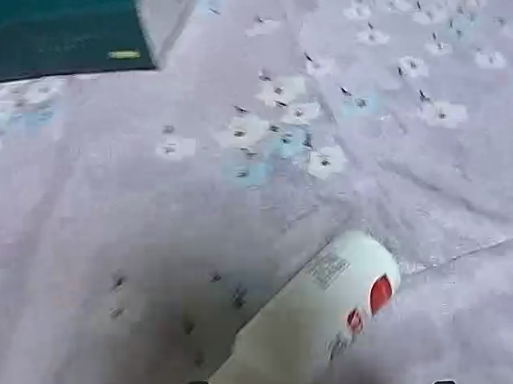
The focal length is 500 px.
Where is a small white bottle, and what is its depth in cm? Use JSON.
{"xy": [346, 285], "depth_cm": 16.9}
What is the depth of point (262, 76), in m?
0.27
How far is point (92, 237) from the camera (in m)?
0.21
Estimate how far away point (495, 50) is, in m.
0.28
